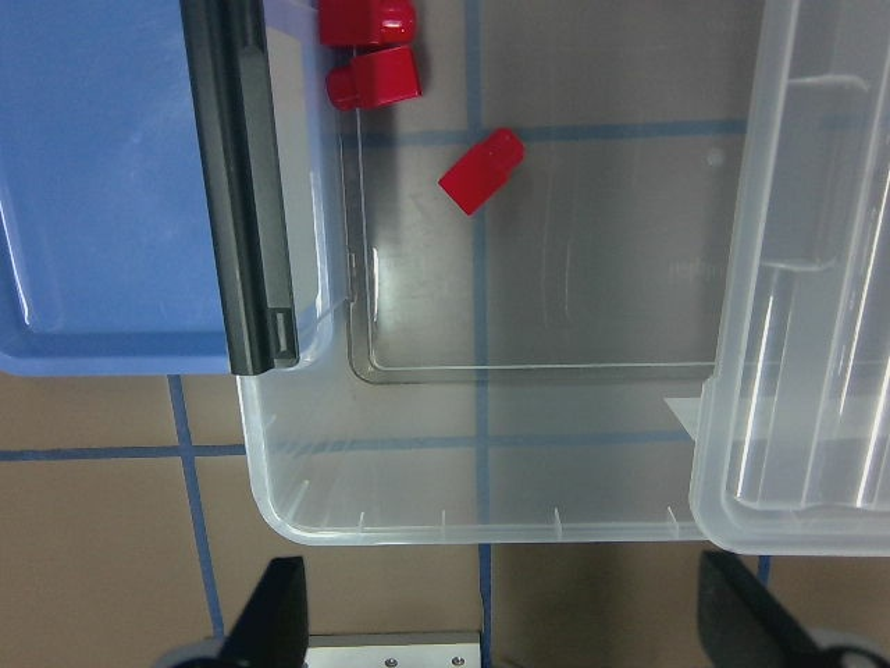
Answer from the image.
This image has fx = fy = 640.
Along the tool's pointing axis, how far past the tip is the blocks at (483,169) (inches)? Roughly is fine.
roughly 11 in
